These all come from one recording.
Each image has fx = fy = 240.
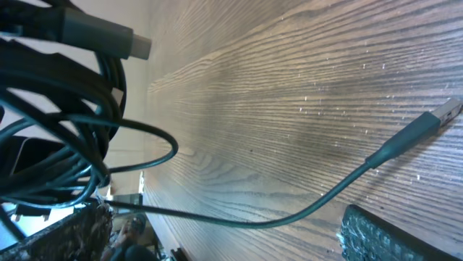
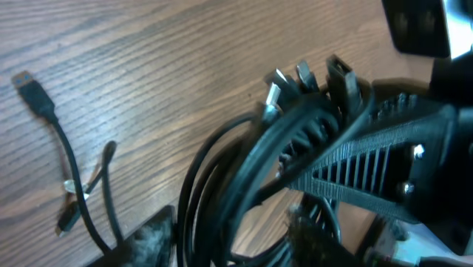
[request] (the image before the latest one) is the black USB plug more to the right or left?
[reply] right
